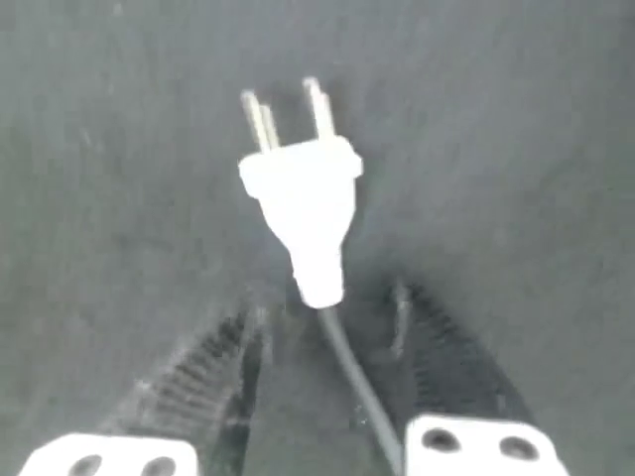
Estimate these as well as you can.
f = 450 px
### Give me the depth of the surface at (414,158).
10.8 cm

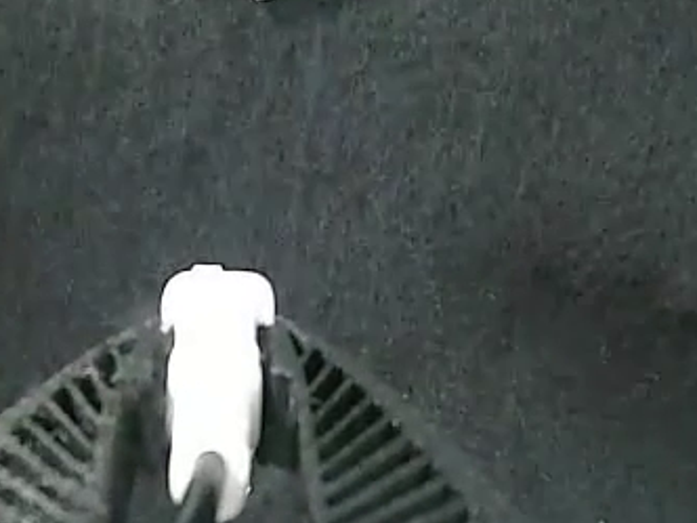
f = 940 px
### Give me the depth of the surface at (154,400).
12.0 cm

